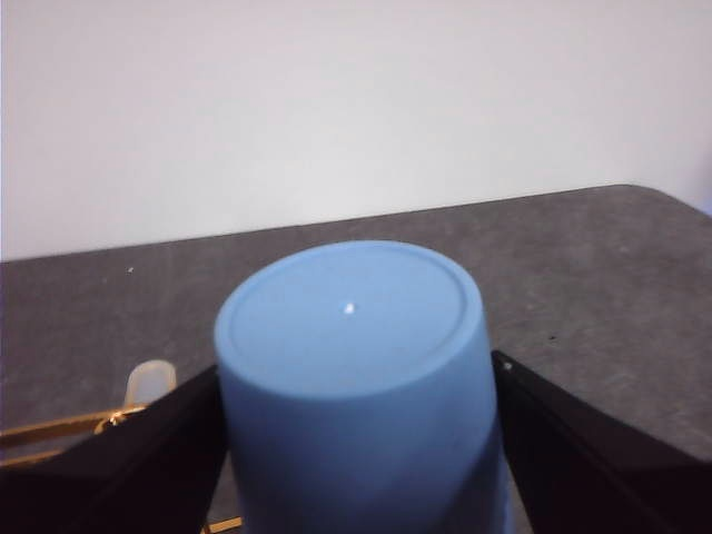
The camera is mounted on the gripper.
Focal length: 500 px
camera-to-surface at (421, 399) distance	3.5 inches
shallower of the surface at (343, 303) and the surface at (124, 149)	the surface at (343, 303)
3D distance between the surface at (424, 135) and the surface at (282, 484)	23.2 inches
the surface at (282, 484) or the surface at (424, 135) nearer camera	the surface at (282, 484)
distance camera to the surface at (100, 127)	21.2 inches
estimated depth of the surface at (12, 145)	20.7 inches
measured distance the surface at (343, 303) to the surface at (421, 399)	1.0 inches
